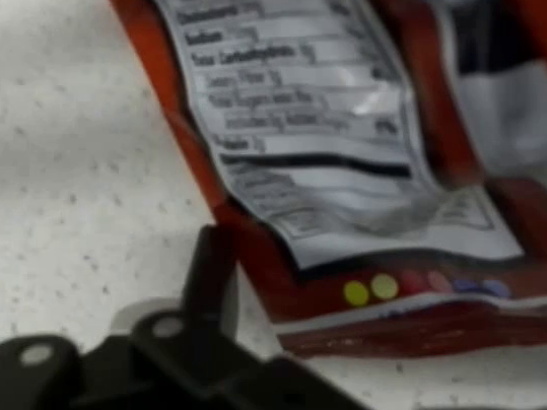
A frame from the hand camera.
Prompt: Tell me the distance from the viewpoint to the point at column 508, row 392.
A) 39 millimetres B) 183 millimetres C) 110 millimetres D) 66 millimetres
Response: B

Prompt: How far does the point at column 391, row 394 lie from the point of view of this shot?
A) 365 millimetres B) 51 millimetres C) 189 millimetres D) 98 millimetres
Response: C

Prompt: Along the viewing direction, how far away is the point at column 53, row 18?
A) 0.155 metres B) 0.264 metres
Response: A

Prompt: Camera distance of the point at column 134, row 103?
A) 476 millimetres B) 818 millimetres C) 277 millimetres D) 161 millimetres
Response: D

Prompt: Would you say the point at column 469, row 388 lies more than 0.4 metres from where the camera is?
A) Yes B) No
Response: B

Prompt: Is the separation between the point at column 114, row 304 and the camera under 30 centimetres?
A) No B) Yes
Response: B

